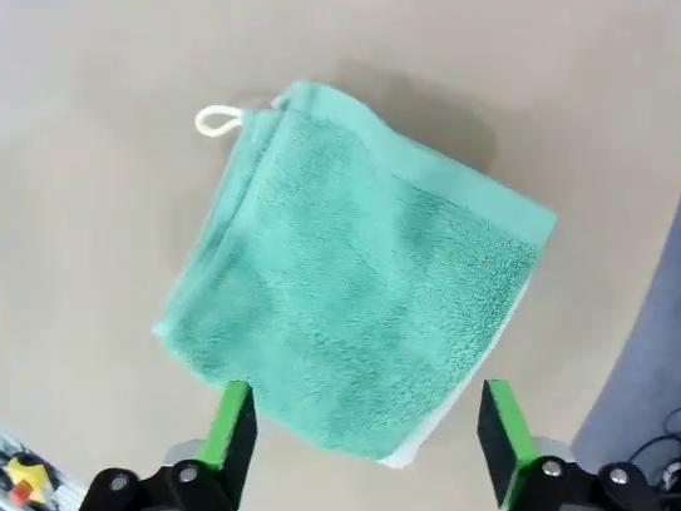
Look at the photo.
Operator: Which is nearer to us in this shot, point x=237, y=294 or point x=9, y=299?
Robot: point x=237, y=294
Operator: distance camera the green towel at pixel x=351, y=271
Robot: 9.4 inches
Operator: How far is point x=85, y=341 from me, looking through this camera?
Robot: 14.2 inches
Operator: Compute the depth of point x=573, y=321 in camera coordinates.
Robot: 10.2 inches
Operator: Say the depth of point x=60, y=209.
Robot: 13.0 inches
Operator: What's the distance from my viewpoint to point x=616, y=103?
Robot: 8.7 inches
